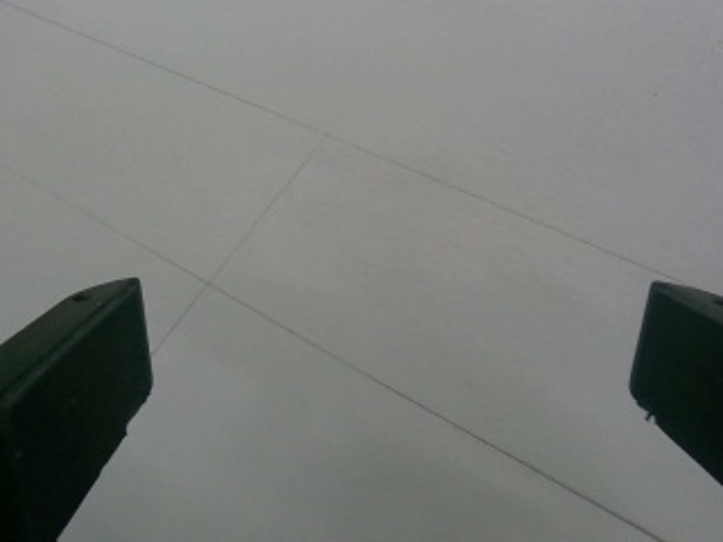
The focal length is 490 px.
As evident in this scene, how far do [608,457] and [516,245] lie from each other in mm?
86

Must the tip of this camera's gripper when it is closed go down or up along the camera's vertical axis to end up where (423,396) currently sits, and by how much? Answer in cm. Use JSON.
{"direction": "down", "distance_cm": 3.9}

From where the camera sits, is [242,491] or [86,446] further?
[242,491]

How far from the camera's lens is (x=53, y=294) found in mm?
205

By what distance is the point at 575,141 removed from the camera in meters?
0.231

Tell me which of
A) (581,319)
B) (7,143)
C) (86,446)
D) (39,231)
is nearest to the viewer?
(86,446)

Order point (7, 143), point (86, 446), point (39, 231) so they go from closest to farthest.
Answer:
1. point (86, 446)
2. point (39, 231)
3. point (7, 143)

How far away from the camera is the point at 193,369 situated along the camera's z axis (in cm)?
18.8

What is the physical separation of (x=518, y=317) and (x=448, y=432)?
53 mm

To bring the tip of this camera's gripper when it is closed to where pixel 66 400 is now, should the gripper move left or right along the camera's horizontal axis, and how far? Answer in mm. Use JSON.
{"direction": "left", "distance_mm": 45}

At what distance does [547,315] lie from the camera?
193mm

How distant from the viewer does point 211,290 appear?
0.667 feet

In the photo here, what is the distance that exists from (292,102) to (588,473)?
20.8 centimetres

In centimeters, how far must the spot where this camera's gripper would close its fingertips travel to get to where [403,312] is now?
8.4

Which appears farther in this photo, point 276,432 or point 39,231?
point 39,231

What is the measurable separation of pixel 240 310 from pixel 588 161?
0.550ft

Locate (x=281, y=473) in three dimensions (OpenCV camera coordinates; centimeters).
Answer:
(-2.8, 7.1, 17.0)

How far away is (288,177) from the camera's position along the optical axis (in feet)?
0.750

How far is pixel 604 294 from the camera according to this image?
195 mm

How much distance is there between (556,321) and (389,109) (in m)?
0.129

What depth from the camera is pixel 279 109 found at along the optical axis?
248 millimetres

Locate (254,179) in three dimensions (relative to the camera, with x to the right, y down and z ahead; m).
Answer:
(-0.051, -0.043, 0.229)

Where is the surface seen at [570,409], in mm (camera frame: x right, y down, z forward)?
(74, 49, 176)

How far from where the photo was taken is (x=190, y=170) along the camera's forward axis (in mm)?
233

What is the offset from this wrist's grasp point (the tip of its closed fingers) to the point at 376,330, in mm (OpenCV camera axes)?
(1, 17, 80)

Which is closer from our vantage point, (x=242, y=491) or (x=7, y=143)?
(x=242, y=491)

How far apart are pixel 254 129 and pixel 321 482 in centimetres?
16.6
